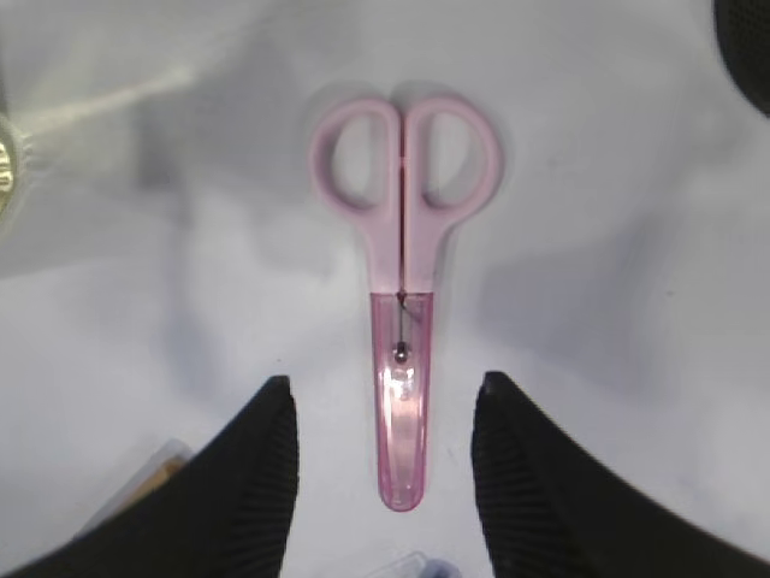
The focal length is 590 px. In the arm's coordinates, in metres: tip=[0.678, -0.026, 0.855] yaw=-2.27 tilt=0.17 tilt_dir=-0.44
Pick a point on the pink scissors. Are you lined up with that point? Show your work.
Pink scissors: at (403, 277)
Where the gripper would land: (386, 304)
Offset right in the image: about 0.005 m
Offset up in the image: about 0.008 m
Image right, in the arm's axes = (cos(yaw), sin(yaw)) = (cos(-2.27), sin(-2.27)) = (-0.644, -0.765)
Image up, in the arm's axes = (-sin(yaw), cos(yaw)) = (0.765, -0.644)
Move = offset right * image right + offset up * image up = 0.005 * (-0.644, -0.765) + 0.008 * (0.765, -0.644) = (0.003, -0.009) m
Target = tip + move = (0.678, -0.026) + (0.003, -0.009) = (0.681, -0.035) m
Distance to move = sqrt(0.003^2 + (-0.009)^2) = 0.009 m
Lined up (within 0.02 m)? 0.009 < 0.02, so yes
